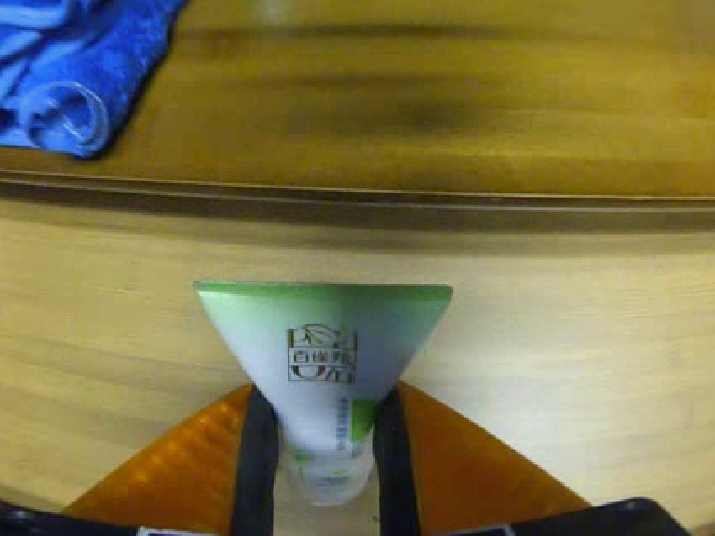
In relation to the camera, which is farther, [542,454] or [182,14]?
[542,454]

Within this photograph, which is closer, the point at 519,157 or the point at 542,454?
the point at 519,157

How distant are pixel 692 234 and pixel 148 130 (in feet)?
0.800

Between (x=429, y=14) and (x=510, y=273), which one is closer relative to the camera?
(x=429, y=14)

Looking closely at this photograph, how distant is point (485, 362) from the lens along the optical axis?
0.750 feet

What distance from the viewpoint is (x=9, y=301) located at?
0.258 m

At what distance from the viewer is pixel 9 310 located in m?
0.257

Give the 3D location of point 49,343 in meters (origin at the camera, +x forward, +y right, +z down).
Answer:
(0.251, -0.156, 0.052)

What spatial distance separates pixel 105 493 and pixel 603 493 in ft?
0.682

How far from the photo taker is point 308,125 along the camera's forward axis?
0.163 meters

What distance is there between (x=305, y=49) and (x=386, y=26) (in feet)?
0.099

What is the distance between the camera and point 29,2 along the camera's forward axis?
13.0 centimetres

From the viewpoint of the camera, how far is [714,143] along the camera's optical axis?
0.489ft

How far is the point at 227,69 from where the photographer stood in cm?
17.1

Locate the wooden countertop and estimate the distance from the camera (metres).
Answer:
[519, 81], 0.161 metres

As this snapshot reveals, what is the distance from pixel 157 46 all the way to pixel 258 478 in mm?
156

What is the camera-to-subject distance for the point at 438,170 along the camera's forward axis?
0.155 m

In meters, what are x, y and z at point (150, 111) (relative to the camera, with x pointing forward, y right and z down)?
(0.169, -0.070, -0.058)
